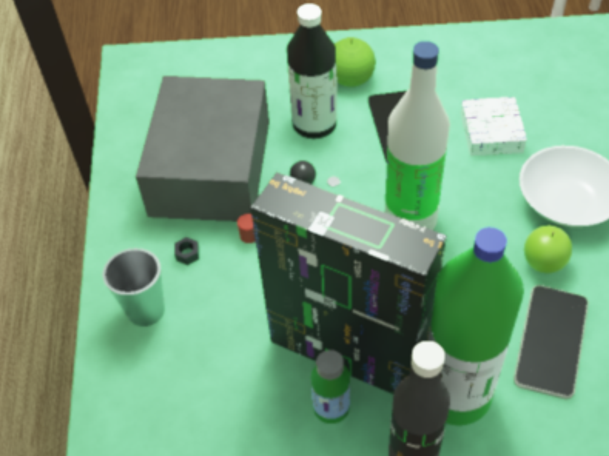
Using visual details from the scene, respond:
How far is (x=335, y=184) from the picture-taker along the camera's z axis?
123.9 centimetres

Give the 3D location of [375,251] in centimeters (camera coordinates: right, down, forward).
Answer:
(7.0, 2.3, 82.7)

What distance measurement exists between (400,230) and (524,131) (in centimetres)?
53.4

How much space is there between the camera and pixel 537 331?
3.480 feet

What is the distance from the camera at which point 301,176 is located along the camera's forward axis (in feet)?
3.97

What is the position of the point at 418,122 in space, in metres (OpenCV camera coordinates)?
(0.137, -0.126, 1.015)

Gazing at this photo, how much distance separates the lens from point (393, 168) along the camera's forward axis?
1.08 metres

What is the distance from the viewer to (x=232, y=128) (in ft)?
3.93

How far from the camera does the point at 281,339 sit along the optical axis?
1059 mm

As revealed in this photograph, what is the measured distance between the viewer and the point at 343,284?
89.1cm

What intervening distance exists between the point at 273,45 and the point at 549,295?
0.64 m

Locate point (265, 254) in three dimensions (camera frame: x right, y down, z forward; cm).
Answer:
(-4.1, 3.0, 92.4)

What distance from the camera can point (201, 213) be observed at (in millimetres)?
1197

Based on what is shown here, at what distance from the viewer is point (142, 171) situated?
3.784 feet

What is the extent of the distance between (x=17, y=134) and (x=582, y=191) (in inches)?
33.56

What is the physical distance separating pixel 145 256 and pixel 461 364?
16.73 inches
